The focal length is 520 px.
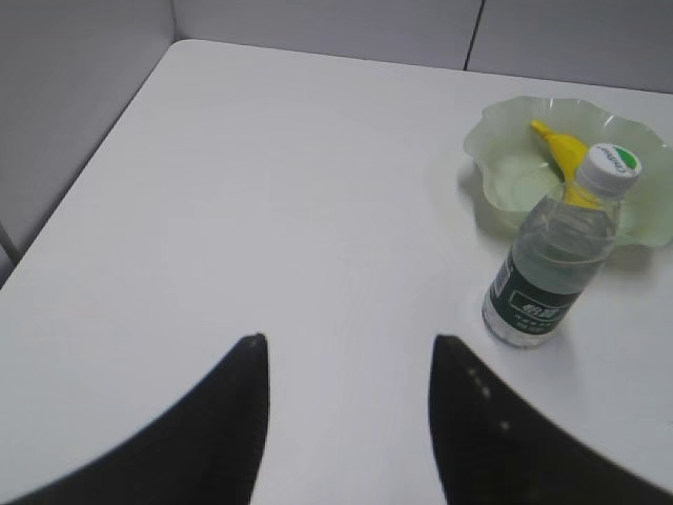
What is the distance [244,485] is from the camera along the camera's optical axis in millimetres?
97

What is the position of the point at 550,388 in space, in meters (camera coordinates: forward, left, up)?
(0.385, -0.158, -0.115)

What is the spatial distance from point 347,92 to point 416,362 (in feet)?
1.238

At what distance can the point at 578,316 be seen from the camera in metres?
0.433

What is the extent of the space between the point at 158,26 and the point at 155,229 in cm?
32.2

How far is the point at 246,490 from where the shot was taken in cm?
10.0

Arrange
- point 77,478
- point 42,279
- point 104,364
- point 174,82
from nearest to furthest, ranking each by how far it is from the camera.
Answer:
point 77,478, point 104,364, point 42,279, point 174,82

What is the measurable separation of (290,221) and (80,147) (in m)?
0.222

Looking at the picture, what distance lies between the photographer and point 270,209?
1.616 ft

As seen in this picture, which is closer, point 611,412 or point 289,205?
point 611,412

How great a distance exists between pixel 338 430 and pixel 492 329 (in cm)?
14.6

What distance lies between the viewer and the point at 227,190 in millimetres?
507

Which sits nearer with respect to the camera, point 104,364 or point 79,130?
point 104,364

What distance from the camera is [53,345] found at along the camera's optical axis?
15.02 inches

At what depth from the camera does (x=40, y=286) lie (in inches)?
16.37

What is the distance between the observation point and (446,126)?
60.9 centimetres

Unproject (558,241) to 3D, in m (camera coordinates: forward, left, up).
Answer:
(0.329, -0.141, -0.005)
